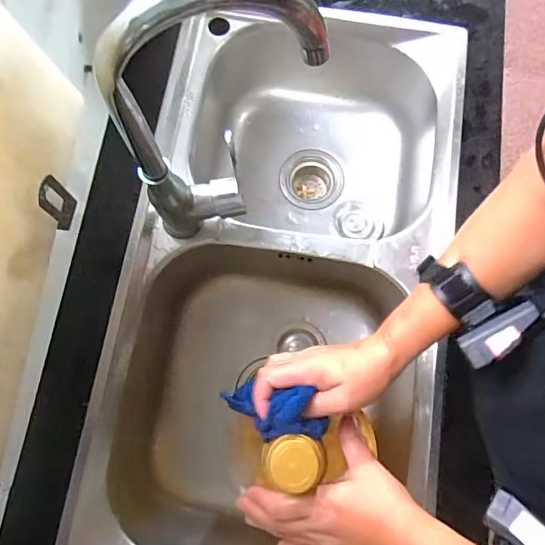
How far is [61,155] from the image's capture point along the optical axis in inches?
18.37

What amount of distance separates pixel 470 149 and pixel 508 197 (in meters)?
0.27

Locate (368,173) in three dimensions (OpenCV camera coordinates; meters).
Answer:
(0.166, -0.171, 0.793)

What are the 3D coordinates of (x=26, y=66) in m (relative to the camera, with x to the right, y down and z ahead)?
(-0.207, -0.175, 0.402)

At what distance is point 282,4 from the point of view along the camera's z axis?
11.39 inches

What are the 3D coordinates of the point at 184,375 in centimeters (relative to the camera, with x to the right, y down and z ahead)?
(-13.0, 15.2, 72.1)

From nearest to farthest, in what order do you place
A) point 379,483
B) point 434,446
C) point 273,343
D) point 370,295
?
point 379,483 < point 434,446 < point 370,295 < point 273,343

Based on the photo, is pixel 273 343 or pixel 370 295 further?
pixel 273 343

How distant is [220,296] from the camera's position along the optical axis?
72.0cm

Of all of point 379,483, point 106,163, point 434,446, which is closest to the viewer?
point 379,483

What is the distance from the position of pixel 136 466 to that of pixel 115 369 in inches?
5.91

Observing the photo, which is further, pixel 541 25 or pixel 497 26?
pixel 541 25

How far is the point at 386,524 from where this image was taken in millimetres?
384

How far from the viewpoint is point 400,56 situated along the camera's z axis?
2.190 feet

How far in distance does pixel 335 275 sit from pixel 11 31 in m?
0.48

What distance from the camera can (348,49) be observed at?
2.263 feet

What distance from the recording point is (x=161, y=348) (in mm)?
698

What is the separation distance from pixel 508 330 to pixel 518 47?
156.7cm

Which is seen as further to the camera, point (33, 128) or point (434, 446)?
point (434, 446)

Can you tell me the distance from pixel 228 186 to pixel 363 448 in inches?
12.11

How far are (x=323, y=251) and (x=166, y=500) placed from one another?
40.3cm

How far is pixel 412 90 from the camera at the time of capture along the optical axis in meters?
0.70

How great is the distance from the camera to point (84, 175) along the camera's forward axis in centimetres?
56.4
